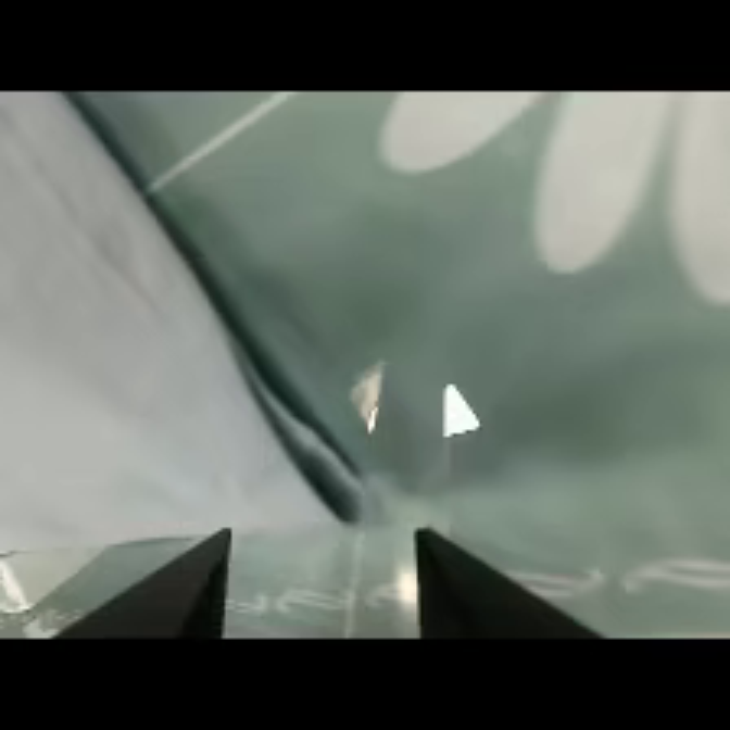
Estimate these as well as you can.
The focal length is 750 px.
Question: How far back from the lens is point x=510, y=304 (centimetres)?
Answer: about 14.3 cm

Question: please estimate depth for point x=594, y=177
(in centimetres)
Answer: about 12.1 cm

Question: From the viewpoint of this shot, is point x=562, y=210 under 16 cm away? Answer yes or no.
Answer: yes

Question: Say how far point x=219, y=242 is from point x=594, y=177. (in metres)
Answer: about 0.076 m

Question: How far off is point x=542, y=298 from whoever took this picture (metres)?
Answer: about 0.139 m

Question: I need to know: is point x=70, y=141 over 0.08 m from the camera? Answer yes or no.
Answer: yes

